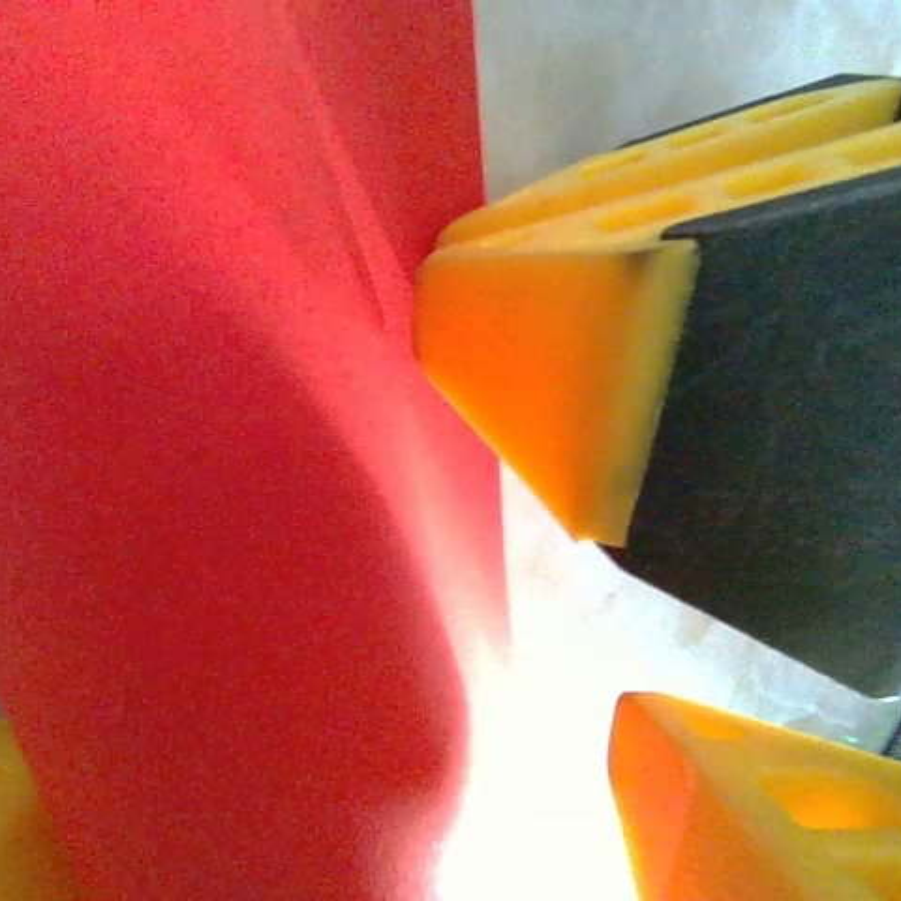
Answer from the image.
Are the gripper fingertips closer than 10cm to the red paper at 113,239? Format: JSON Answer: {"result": true}
